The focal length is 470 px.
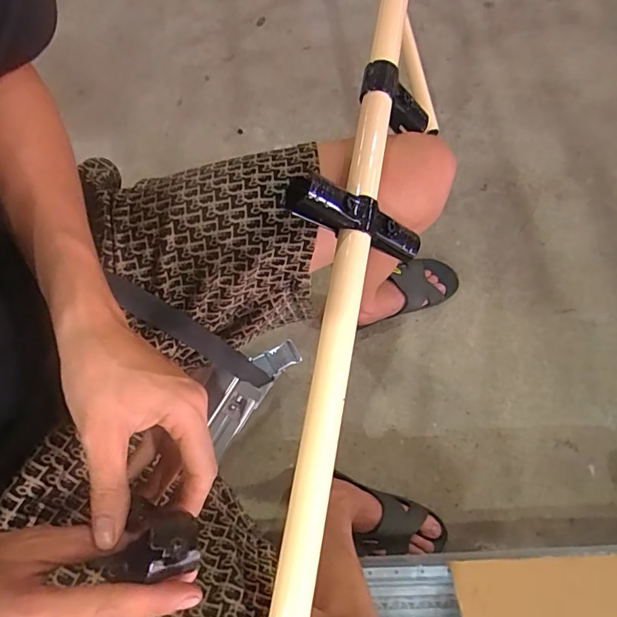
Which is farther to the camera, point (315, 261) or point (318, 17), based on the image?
point (318, 17)

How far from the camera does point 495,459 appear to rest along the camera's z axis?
0.842 metres

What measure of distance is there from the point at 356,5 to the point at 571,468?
106.0 centimetres

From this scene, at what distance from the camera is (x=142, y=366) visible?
0.293 m

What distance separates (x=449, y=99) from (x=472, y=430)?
712 mm

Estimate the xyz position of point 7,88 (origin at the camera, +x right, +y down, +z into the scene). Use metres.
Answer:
(-0.208, -0.153, 0.323)

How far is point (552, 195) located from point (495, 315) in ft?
0.946

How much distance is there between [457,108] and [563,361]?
1.924 feet

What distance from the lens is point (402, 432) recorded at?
858mm

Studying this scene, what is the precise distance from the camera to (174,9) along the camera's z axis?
105.6 cm

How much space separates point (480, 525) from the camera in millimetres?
812

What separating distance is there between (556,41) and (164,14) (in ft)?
2.978

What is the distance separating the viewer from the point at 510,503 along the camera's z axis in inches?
32.37

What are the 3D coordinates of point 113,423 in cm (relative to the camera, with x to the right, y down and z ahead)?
(-11.5, 6.8, 28.5)

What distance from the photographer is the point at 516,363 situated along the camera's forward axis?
88.9 centimetres

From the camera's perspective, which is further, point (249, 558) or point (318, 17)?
point (318, 17)

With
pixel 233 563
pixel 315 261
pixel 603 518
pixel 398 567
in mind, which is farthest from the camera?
pixel 603 518

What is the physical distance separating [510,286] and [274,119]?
1.939 feet

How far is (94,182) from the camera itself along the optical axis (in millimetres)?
448

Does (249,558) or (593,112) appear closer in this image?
(249,558)

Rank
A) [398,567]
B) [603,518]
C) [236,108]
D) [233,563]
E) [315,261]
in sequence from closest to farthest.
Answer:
[233,563] < [315,261] < [398,567] < [603,518] < [236,108]

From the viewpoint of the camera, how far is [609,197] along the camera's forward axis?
0.960 m

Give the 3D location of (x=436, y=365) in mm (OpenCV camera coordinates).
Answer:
(241, 106, 894)
